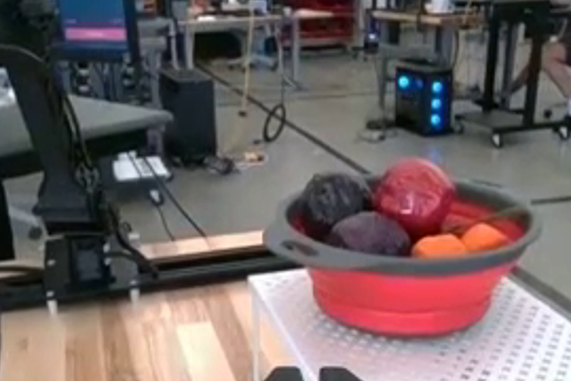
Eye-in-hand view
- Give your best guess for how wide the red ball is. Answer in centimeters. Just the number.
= 5.5
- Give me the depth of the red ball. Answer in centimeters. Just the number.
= 51.4
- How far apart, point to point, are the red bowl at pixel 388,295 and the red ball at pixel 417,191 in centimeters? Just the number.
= 8.9
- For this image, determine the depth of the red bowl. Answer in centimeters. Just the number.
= 47.9
